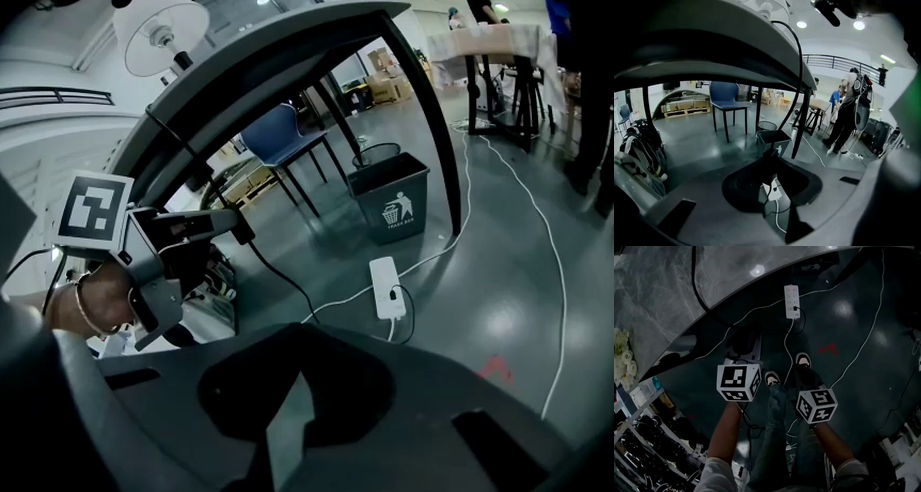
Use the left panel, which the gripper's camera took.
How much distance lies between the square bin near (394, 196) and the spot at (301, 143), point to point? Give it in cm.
It comes to 71.7cm.
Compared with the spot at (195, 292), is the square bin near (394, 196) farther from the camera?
Nope.
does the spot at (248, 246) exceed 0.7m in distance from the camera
Yep.
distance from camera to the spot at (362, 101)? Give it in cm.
I'd say 259.9cm.
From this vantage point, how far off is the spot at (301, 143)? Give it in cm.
The camera is 90.9cm from the spot at (301, 143).
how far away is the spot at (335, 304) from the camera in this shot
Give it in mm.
Its depth is about 614mm.
